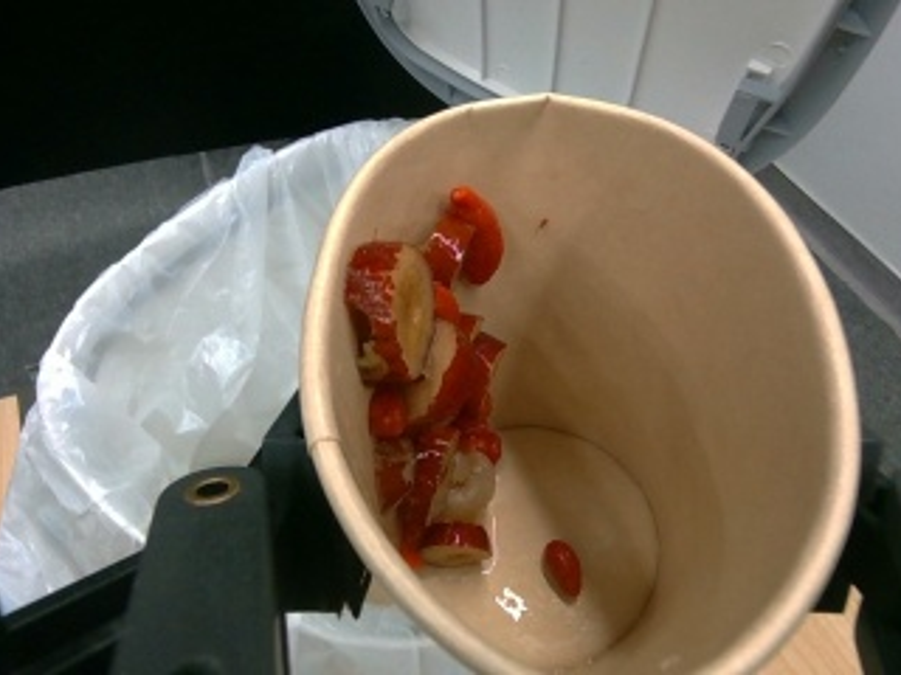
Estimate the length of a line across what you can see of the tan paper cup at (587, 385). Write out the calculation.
Real size ≈ 6.7 cm
Endpoints: (302, 385), (854, 385)
Size in pixels = 854 − 302 = 552 px
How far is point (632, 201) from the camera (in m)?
0.113
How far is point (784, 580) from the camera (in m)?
0.067
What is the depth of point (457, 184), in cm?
10.7
